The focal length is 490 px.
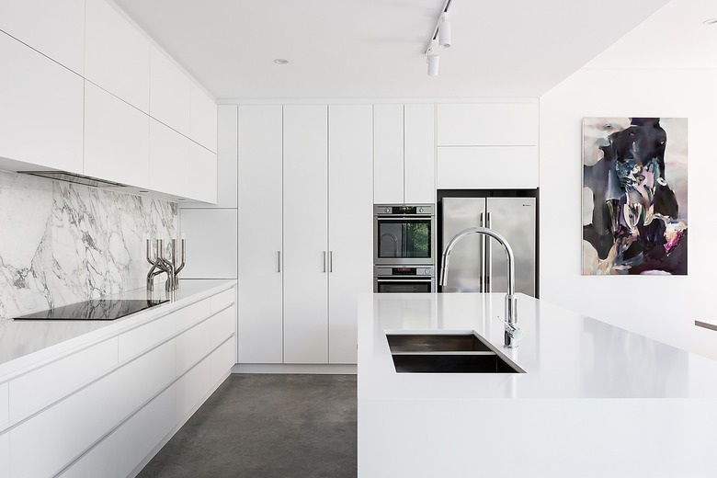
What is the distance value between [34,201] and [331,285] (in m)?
2.50

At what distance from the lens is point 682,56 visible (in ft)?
13.7

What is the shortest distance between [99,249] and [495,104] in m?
3.47

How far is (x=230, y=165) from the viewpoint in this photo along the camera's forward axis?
452 centimetres

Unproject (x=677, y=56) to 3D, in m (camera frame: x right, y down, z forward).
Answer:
(2.74, -1.56, 4.18)

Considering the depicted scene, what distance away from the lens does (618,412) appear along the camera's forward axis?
1.18m

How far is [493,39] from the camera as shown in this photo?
314 centimetres

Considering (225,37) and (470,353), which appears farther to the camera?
(225,37)

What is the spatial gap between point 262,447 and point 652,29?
4001mm

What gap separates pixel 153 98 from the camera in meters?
3.12

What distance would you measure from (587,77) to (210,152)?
355 centimetres

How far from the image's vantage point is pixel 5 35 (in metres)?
1.79

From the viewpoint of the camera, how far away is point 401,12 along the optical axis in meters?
2.75

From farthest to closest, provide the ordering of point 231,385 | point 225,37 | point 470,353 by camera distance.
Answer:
point 231,385
point 225,37
point 470,353

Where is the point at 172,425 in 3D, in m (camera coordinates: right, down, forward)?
(-1.13, 1.13, 2.96)

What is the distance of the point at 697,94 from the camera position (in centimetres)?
454

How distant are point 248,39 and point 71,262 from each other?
1745 millimetres

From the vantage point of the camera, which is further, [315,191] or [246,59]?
[315,191]

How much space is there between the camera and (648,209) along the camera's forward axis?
452 centimetres

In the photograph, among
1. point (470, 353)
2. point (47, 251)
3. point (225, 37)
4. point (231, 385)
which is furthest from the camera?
point (231, 385)

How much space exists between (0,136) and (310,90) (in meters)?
2.78

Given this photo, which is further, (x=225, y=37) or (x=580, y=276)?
(x=580, y=276)

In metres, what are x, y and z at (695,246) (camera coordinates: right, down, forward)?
(3.13, 0.07, 4.53)
